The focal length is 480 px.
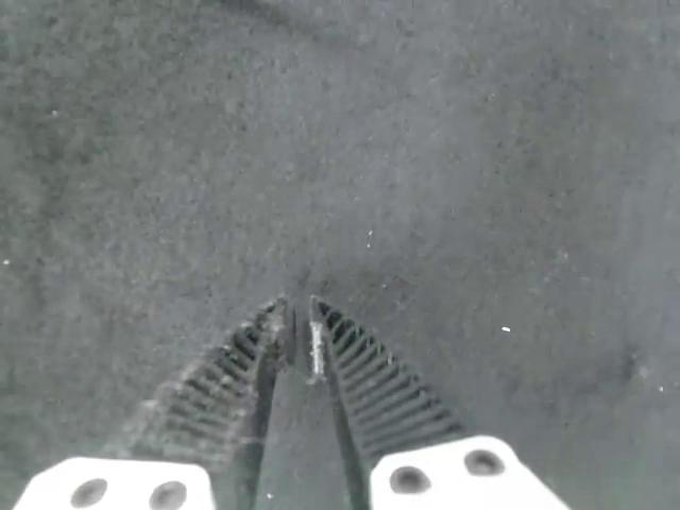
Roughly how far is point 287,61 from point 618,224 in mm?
116

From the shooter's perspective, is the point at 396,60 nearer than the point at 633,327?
Yes

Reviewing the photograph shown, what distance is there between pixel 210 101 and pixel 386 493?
0.10 metres

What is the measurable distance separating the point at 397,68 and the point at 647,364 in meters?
0.13

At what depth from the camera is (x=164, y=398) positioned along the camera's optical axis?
90 millimetres

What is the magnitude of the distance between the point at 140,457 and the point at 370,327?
0.252ft

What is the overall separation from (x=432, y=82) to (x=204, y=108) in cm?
6.6

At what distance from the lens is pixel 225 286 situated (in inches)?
5.23

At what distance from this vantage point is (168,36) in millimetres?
127

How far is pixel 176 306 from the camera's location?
130mm

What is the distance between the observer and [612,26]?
152 mm

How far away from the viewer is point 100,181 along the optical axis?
125 millimetres

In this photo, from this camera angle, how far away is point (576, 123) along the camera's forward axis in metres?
0.15

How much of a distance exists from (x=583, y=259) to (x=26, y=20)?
0.562 feet

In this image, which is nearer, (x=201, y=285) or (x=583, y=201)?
(x=201, y=285)

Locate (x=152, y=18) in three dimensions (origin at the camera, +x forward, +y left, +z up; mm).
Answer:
(126, 47, 59)

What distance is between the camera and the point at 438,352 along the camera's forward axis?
0.481ft

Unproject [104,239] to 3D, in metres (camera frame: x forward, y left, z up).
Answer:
(0.126, 0.060, 0.002)

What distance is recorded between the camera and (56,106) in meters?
0.12

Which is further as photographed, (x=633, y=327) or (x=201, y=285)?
(x=633, y=327)

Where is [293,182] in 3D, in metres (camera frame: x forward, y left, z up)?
(0.135, 0.011, 0.018)
